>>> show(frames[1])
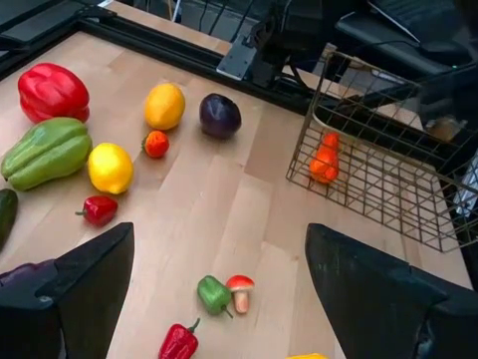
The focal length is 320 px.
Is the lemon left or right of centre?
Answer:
left
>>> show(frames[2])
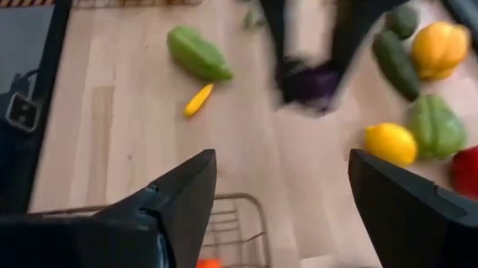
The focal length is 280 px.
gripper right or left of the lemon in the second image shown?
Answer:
left
